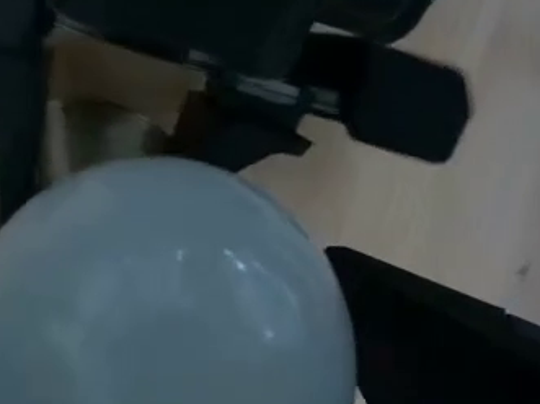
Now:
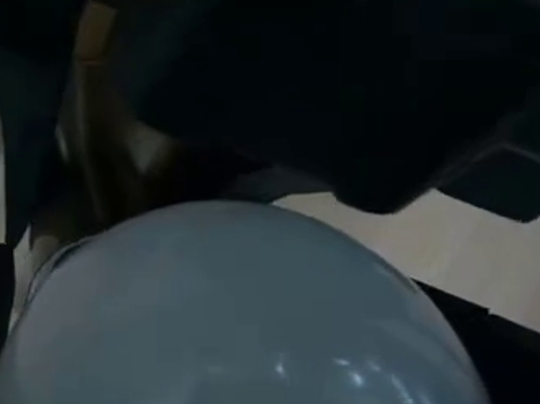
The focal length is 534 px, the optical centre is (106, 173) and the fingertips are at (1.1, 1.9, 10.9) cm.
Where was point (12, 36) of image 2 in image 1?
out of view
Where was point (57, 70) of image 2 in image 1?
[29, 66]
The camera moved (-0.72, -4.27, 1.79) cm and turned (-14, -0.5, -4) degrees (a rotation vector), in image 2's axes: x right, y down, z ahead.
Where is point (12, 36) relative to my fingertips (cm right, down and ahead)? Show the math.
Same point in image 1: out of view, so can't triangulate
Depth ≈ 11.1 cm
Right of the camera = (x − centre x) × depth / focal length = (12 − 106) × 11.1 / 534 = -2.0 cm
Down from the camera = (y − centre y) × depth / focal length = (36 − 173) × 11.1 / 534 = -2.8 cm
From the fingertips = (right, down, depth) − fingertips = (-2.0, -2.8, 11.1) − (1.1, 1.9, 10.9) = (-3.1, -4.7, 0.2) cm
Would the fingertips close on that exact spot? no
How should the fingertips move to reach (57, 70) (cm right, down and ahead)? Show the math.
Same point in image 1: (29, 66)
Lens distortion: small
Corrected for the turn = (29, 66) rotated by (14, 0.5, 4) degrees = (40, -85)
Disparity in y = -85 − 70 = -155 px
Pixels from centre = -85 − 173 = -258 px
Depth = (focal length × move down − pixels from centre × move ahead) / disparity = (534 × (-4.27) − (-258) × 1.79) / (-155) = (-2280.18 − (-461.82)) / (-155) = -1818.36 / (-155) = 11.7 cm
Right of the camera = (x − centre x) × depth / focal length = (57 − 106) × 11.7 / 534 = -1.1 cm
Down from the camera = (y − centre y) × depth / focal length = (70 − 173) × 11.7 / 534 = -2.3 cm
From the fingertips = (right, down, depth) − fingertips = (-1.1, -2.3, 11.7) − (1.1, 1.9, 10.9) = (-2.2, -4.2, 0.8) cm
Would the fingertips close on that exact spot? no
